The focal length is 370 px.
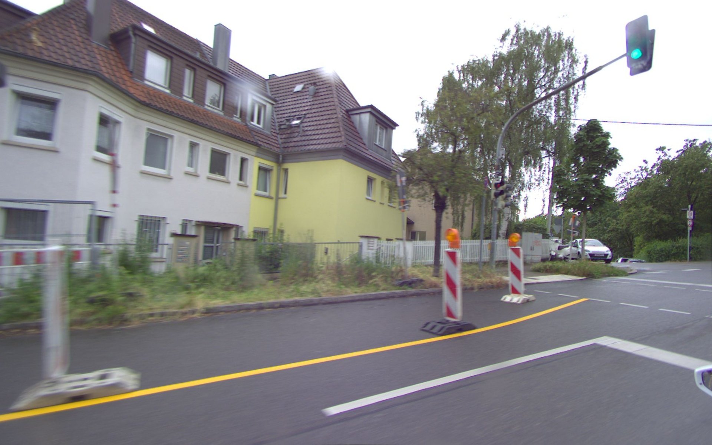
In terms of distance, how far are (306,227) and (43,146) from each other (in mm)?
9838

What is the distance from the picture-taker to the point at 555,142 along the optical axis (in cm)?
1688

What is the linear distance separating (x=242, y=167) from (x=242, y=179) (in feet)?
1.80

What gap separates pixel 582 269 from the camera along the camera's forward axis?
42.0ft

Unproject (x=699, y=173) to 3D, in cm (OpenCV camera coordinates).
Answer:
(2994, -438, 3206)

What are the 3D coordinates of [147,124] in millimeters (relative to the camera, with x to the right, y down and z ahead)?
(-7461, -3416, 12898)

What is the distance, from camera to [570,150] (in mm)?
14322

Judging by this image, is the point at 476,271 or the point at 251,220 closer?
the point at 476,271

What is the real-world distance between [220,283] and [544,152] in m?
17.2

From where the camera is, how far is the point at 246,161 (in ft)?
55.2

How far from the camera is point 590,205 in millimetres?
14086

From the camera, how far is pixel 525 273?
39.5ft

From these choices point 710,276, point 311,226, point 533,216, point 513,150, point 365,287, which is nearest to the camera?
point 365,287

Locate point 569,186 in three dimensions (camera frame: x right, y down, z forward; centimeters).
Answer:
(886, -157, 1536)

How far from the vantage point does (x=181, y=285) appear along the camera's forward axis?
725cm

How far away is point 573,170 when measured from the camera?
48.8 feet

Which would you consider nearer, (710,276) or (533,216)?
(710,276)

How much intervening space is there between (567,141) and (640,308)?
11.7 meters

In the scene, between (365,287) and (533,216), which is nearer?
(365,287)

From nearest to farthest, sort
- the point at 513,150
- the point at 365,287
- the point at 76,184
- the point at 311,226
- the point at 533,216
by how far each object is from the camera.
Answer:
the point at 365,287, the point at 76,184, the point at 513,150, the point at 311,226, the point at 533,216

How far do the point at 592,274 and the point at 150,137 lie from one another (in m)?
16.2

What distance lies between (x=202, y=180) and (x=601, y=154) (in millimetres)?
15890

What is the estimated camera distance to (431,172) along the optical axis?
30.2ft
